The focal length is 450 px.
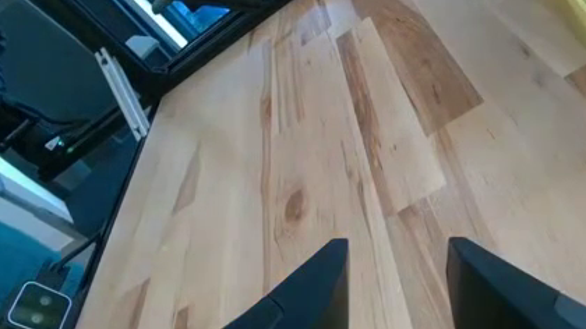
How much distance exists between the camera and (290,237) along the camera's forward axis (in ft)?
1.05

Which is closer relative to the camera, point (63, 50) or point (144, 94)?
point (144, 94)

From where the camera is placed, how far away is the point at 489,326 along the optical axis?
74 mm

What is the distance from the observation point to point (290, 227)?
0.33 meters

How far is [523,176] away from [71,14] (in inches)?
26.91

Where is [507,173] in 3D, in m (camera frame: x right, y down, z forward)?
(0.116, 0.005, 0.232)

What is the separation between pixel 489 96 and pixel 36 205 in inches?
64.63

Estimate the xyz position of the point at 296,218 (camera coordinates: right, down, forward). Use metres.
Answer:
(0.004, 0.039, 0.329)

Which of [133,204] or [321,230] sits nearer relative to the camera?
[321,230]

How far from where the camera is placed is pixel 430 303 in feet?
0.70

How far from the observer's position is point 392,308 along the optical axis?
0.740 ft

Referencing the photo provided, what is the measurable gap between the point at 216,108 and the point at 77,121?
37.4 cm

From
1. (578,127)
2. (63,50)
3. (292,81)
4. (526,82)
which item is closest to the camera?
(578,127)

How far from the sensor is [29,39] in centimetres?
165.1

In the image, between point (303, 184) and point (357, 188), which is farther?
point (303, 184)

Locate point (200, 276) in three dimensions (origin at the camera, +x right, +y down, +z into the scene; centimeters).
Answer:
(-7.0, 8.7, 36.0)

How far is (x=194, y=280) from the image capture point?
361mm

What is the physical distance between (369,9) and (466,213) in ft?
1.06

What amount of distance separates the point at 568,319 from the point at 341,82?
371 mm

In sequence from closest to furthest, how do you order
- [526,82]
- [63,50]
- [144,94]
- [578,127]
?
[578,127], [526,82], [144,94], [63,50]

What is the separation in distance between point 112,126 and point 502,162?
0.70m

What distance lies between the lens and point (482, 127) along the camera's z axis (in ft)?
0.88

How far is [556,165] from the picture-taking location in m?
0.21
